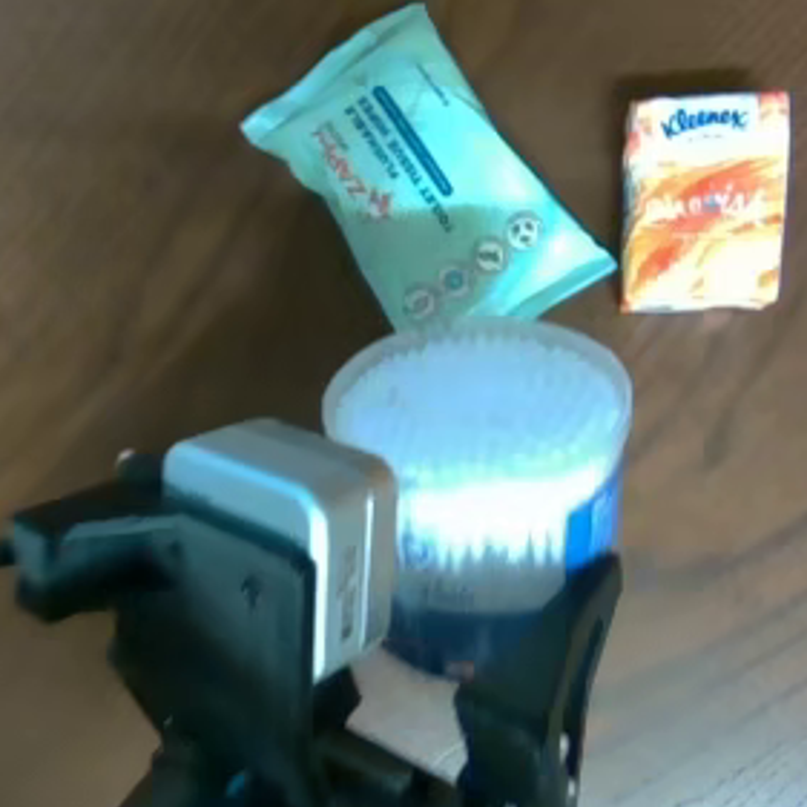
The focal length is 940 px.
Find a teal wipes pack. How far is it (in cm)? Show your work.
Position in the image: (472, 248)
Opposite edges: (353, 250), (500, 140)
Apparent size = √((500 − 353)² + (250 − 140)²) = 184 px
True size ≈ 6.7 cm
Distance from the camera = focal length × true size ÷ apparent size = 940 × 6.7 ÷ 184 = 34.2 cm
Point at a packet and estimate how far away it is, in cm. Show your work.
Position in the image: (710, 139)
Opposite edges: (706, 96), (706, 308)
Apparent size = 308 − 96 = 212 px
True size ≈ 7.4 cm
Distance from the camera = focal length × true size ÷ apparent size = 940 × 7.4 ÷ 212 = 32.8 cm
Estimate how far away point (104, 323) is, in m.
0.405
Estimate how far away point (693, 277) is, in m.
0.327
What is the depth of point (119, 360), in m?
0.405
